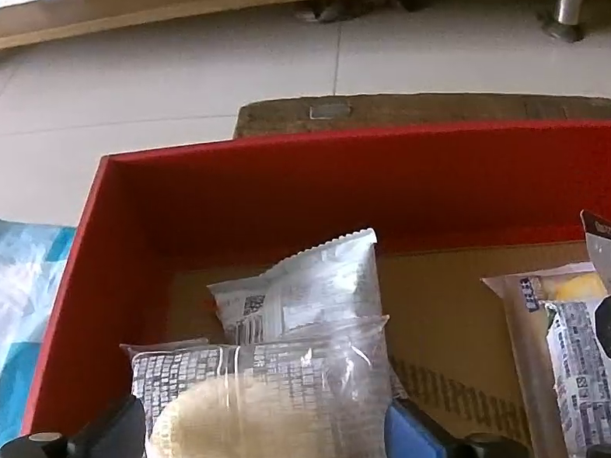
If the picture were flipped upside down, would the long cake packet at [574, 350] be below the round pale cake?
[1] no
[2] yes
2
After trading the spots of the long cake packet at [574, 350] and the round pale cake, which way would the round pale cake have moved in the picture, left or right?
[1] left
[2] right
2
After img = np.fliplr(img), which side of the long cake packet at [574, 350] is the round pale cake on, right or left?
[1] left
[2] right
2
